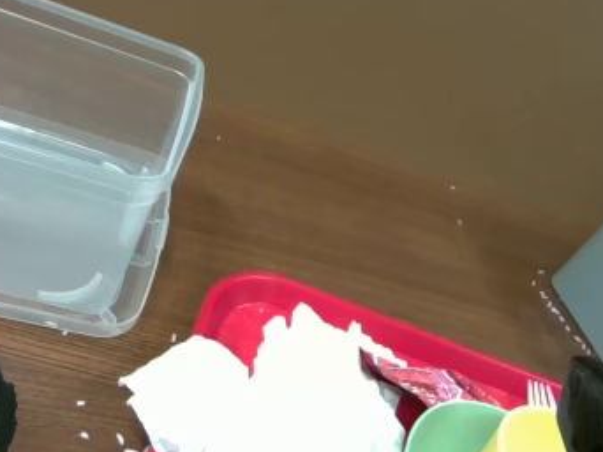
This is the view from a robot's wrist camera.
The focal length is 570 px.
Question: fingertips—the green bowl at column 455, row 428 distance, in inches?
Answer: 9.5 in

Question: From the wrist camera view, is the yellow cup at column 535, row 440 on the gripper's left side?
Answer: No

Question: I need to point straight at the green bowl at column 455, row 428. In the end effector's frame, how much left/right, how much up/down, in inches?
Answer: Right: 3.5 in / down: 6.8 in

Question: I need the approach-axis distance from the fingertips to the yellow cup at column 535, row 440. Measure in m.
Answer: 0.112 m

